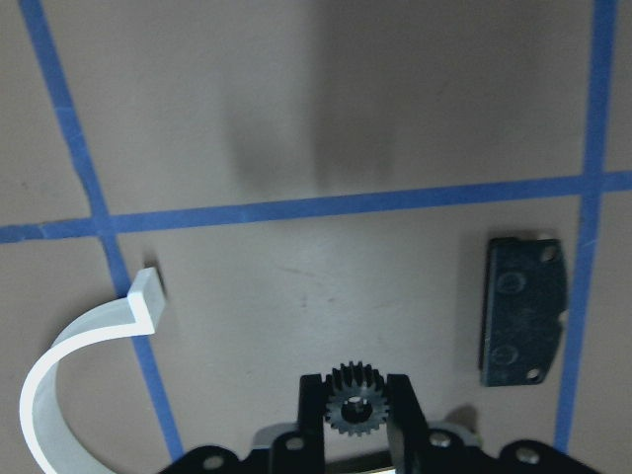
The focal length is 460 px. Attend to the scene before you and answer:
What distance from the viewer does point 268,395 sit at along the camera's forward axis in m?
0.273

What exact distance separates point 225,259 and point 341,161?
0.078 meters

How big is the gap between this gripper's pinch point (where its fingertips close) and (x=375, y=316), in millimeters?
94

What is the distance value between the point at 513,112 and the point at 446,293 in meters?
0.097

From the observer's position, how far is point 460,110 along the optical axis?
208 mm

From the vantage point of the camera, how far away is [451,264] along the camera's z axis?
23.8 centimetres

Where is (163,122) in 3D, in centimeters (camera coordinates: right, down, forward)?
(-7.1, -5.3, 21.1)

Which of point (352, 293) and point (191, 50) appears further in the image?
point (352, 293)

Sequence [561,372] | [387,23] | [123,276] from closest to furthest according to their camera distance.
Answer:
[387,23]
[123,276]
[561,372]

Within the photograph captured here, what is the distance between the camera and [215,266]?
24.0 centimetres

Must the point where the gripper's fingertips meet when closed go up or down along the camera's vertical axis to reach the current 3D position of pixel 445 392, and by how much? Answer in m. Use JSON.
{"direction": "down", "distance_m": 0.033}

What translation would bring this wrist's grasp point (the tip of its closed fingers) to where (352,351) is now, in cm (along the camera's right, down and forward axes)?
(0.7, 0.6, 10.0)

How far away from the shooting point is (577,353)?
10.21 inches

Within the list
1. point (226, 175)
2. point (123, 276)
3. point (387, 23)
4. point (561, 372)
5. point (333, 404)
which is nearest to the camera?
point (333, 404)

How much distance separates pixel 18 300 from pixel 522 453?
10.03 inches

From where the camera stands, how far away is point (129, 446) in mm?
290

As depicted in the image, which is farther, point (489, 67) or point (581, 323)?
point (581, 323)

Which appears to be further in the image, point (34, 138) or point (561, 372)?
point (561, 372)

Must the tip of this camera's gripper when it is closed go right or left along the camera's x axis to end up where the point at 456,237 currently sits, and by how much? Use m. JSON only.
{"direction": "right", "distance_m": 0.058}

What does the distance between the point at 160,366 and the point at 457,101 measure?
0.703 ft

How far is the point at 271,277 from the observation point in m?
0.242

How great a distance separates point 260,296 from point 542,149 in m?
0.158

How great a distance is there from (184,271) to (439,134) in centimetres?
14.6

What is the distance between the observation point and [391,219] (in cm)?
22.9

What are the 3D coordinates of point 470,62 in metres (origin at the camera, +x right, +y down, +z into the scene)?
(0.066, -0.077, 0.200)

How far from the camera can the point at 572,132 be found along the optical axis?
0.211 metres

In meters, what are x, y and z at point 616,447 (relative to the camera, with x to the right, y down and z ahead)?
(0.189, 0.132, 0.288)
